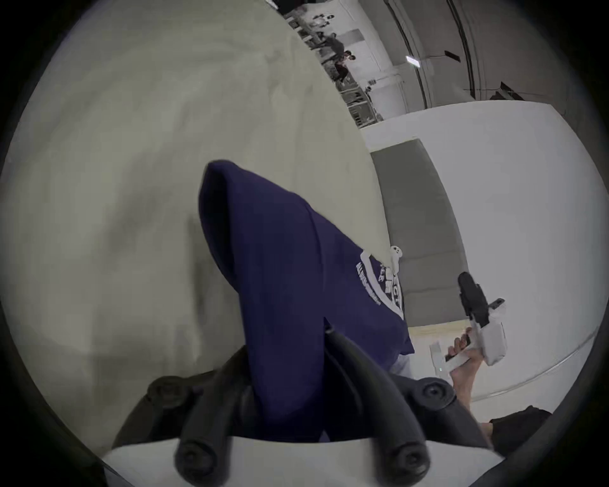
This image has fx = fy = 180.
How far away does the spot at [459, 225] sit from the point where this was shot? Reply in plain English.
The depth at the spot at [459, 225] is 69.1 centimetres.

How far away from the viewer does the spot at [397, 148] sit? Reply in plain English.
The spot at [397, 148] lies at roughly 98.1 centimetres from the camera.

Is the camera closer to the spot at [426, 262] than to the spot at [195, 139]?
No

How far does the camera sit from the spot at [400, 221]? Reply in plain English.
In this image, the depth of the spot at [400, 221] is roughly 84.1 centimetres.

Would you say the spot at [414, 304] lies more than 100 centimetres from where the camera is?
No

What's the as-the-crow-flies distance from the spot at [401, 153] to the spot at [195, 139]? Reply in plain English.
Going straight from the spot at [401, 153] to the spot at [195, 139] covers 121.4 centimetres.

